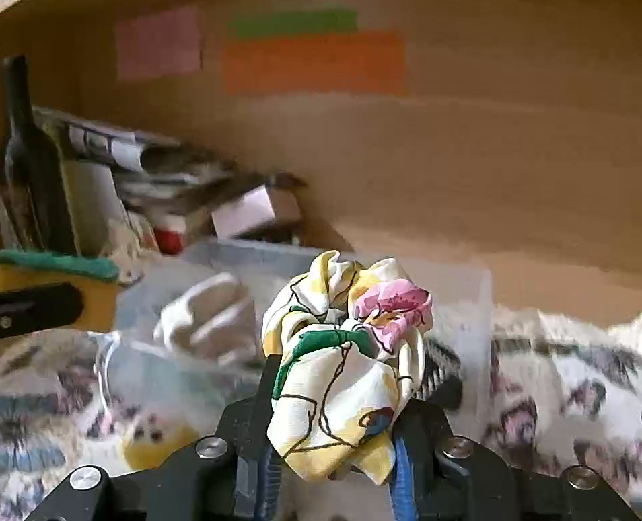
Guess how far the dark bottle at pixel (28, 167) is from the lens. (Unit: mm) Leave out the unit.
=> 328
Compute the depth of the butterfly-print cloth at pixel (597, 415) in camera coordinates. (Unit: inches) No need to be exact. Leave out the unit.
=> 10
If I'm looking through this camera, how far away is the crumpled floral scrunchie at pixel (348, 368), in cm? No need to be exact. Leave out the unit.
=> 9
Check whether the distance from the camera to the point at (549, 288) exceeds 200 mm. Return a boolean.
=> True
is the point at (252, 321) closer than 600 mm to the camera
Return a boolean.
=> True
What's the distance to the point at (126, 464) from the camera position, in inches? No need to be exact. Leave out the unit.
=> 9
